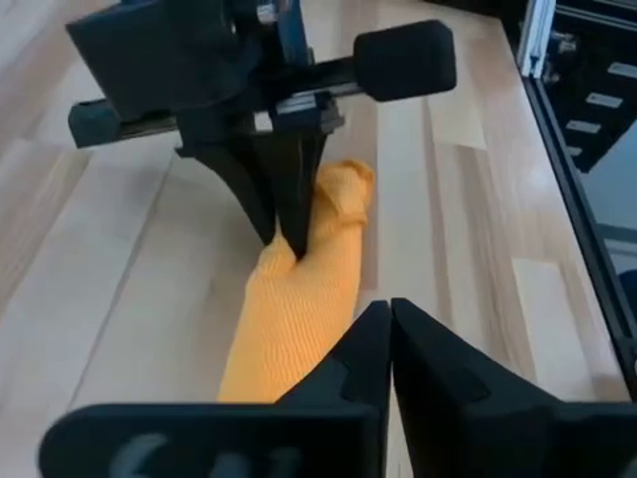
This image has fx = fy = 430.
### What distance is the surface at (469, 210) from the camera at? A rough figure will do. Reply in plain English.
From the lens, the surface at (469, 210) is about 30 centimeters away.

### What distance is the surface at (25, 146) from the camera at? A rough figure will do. Reply in plain English.
From the lens, the surface at (25, 146) is about 28 centimeters away.

### What distance is the surface at (567, 85) from the camera at? A rough figure will do. Reply in plain English.
From the lens, the surface at (567, 85) is about 59 centimeters away.

### What distance is the surface at (569, 239) from the camera at? A rough figure will do. Reply in plain English.
From the lens, the surface at (569, 239) is about 30 centimeters away.

### What distance is the surface at (323, 97) from the camera at? A rough figure will do. Reply in plain English.
From the lens, the surface at (323, 97) is about 20 centimeters away.

